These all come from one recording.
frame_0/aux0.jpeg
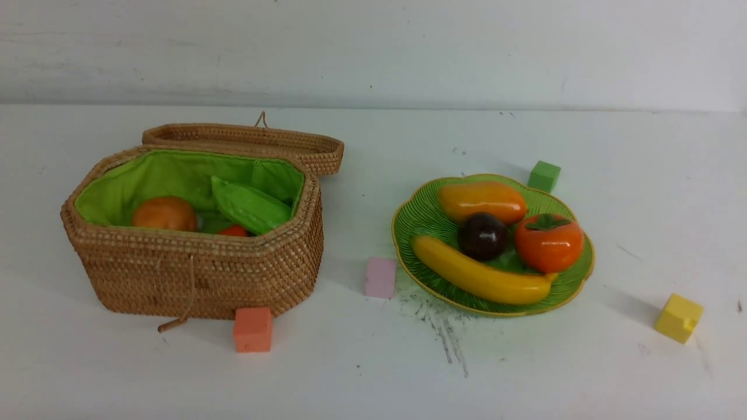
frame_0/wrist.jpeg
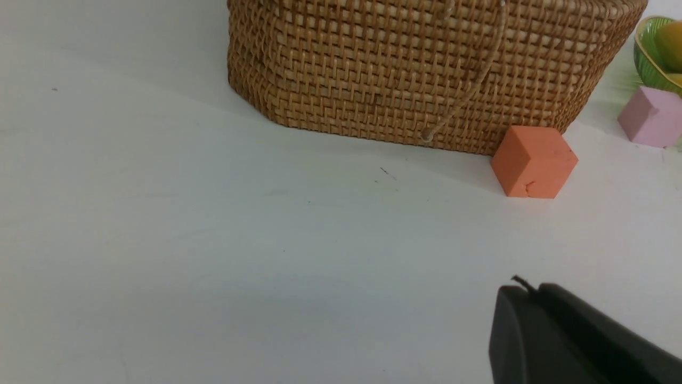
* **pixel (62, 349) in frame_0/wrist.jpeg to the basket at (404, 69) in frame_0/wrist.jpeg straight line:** 239 millimetres
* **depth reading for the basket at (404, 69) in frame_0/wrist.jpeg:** 310 millimetres
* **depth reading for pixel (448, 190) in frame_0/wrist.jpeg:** 329 millimetres
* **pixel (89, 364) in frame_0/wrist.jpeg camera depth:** 192 millimetres
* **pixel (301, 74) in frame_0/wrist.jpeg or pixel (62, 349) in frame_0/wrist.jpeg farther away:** pixel (301, 74) in frame_0/wrist.jpeg
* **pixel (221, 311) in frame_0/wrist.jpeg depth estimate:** 223 millimetres
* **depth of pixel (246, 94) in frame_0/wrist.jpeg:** 345 millimetres
